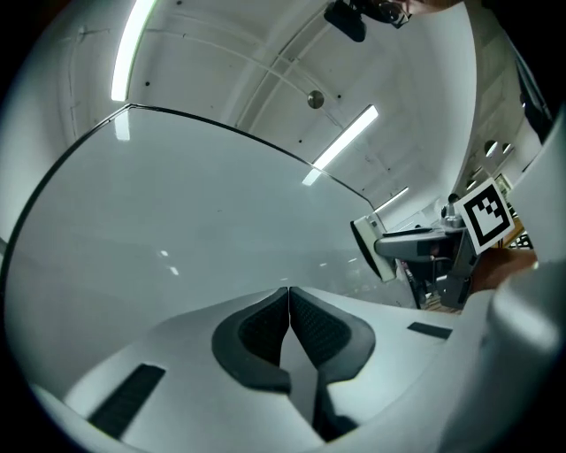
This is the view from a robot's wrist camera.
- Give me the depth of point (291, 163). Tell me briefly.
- Depth: 41.5 centimetres.
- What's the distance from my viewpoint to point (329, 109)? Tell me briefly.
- Estimated at 172.5 centimetres.
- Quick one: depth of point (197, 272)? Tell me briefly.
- Approximately 12.5 centimetres.
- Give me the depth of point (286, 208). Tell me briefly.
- Roughly 27.0 centimetres from the viewpoint.
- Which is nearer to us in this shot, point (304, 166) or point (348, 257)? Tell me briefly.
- Pretty sure it's point (348, 257).
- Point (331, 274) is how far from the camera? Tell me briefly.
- Looks like 24.4 centimetres.
